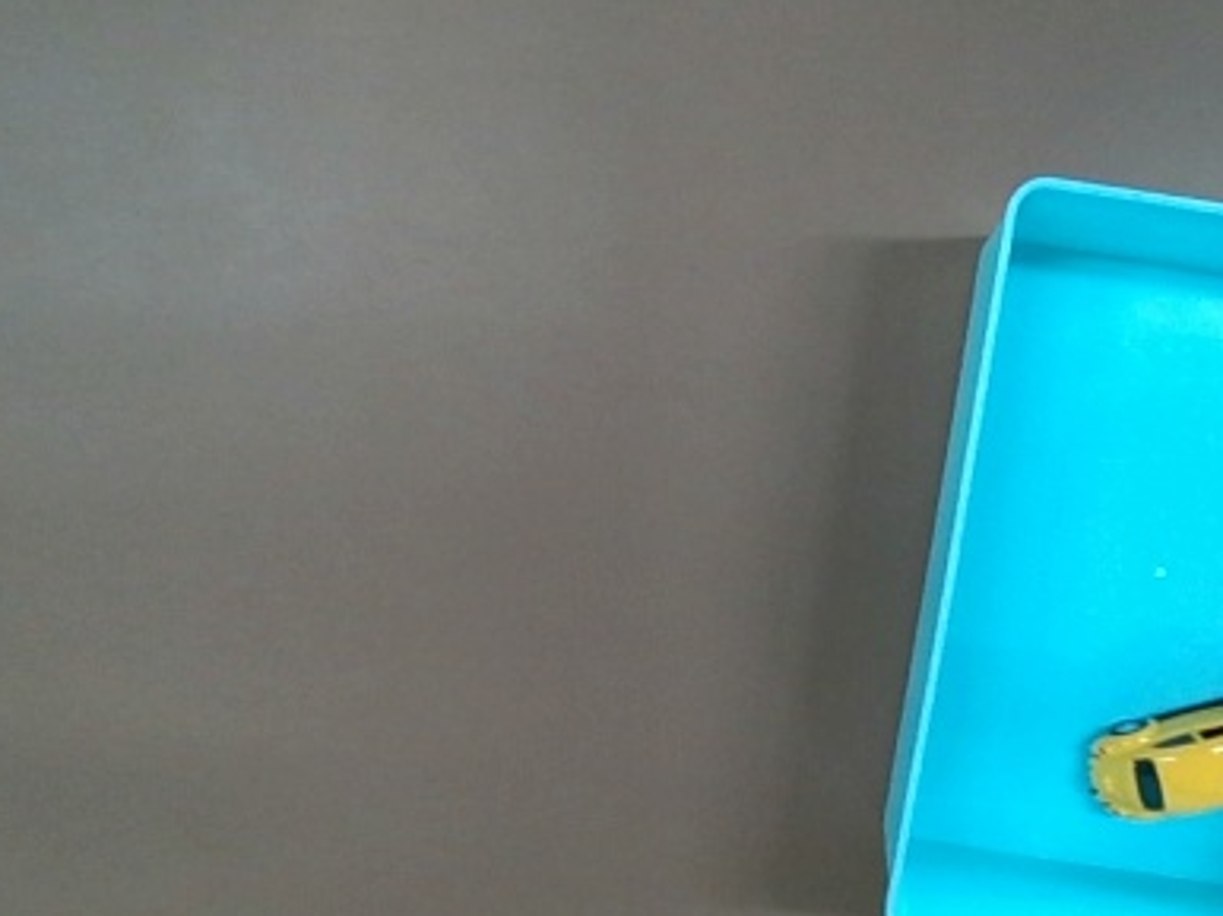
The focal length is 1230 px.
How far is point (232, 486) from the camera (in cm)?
60.5
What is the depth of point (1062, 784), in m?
0.611
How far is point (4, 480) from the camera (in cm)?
60.7
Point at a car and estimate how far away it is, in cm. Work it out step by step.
Position in the image: (1196, 755)
Edge pixels: (1188, 711), (1215, 809)
Size in the image = √((1215 − 1188)² + (809 − 711)²) = 102 px
True size ≈ 4.6 cm
Distance = focal length × true size / size in the image = 1230 × 4.6 / 102 = 55.5 cm
